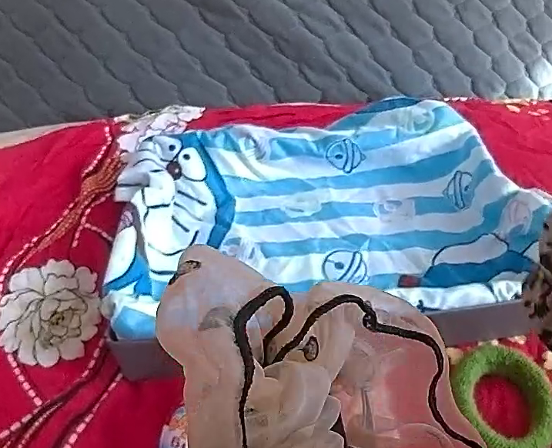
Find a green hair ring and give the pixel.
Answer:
[509, 409]

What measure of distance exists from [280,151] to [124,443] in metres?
0.290

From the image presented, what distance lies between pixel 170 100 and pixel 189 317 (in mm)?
606

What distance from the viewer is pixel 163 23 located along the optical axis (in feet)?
1.945

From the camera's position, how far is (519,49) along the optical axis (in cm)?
65.4

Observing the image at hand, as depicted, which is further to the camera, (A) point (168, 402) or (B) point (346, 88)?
(B) point (346, 88)

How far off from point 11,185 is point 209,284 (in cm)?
45.5

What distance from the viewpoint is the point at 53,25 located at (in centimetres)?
56.5

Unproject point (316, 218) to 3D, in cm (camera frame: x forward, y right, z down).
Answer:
(39.7, 3.4, -0.4)

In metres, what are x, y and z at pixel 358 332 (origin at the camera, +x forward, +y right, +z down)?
(0.113, 0.020, 0.026)

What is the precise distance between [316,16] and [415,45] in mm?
151

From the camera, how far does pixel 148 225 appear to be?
1.159ft

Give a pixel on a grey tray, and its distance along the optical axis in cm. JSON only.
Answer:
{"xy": [482, 328], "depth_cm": 28.3}

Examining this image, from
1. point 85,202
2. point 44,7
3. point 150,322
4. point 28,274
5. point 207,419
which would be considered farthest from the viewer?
point 44,7

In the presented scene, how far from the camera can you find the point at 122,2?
1.869ft

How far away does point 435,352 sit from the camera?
4.72 inches

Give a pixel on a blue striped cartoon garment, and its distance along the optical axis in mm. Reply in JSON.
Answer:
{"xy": [336, 216], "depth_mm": 396}

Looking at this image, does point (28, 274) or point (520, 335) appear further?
point (28, 274)

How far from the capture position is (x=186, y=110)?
0.567 meters

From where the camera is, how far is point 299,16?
60.8 centimetres
